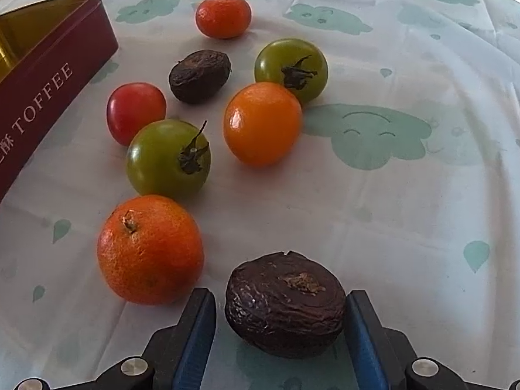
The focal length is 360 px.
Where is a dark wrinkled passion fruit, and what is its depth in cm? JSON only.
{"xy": [286, 312], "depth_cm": 10.2}
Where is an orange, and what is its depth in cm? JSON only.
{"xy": [150, 249], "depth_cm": 11.3}
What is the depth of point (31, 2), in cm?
38.5
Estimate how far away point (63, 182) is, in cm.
17.3
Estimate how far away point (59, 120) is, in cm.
20.4
